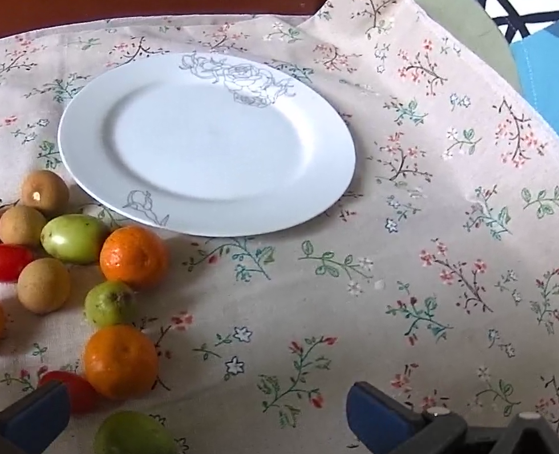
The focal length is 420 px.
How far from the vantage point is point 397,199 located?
28.7 centimetres

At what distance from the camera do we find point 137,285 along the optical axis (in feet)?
0.626

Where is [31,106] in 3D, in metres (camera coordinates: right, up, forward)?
(-0.186, 0.100, 0.281)

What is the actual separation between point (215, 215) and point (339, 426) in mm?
128

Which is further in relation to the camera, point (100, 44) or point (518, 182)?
point (100, 44)

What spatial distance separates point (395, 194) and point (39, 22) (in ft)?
1.197

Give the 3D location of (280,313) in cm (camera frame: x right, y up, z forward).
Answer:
(0.1, -4.4, 21.3)

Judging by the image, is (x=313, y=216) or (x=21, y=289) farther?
(x=313, y=216)

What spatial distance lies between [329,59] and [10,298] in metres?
0.364

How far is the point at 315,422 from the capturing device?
0.583ft

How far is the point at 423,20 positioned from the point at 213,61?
0.193 m

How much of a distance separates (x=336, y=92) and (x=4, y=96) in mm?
284

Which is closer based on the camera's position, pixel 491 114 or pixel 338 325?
pixel 338 325

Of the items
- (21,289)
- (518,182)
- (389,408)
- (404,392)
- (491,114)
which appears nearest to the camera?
(389,408)

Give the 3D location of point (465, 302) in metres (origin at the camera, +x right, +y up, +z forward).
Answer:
(0.118, -0.043, 0.246)

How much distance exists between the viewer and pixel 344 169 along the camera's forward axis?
0.281 m

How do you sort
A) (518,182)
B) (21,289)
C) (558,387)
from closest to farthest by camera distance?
1. (21,289)
2. (558,387)
3. (518,182)

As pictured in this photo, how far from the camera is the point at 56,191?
0.212 m

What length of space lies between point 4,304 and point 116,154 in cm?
12.0

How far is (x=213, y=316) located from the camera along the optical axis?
0.203 m

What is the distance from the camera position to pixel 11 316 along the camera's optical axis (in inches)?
6.96

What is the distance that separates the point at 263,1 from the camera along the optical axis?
1.353 feet

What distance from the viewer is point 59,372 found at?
0.506ft
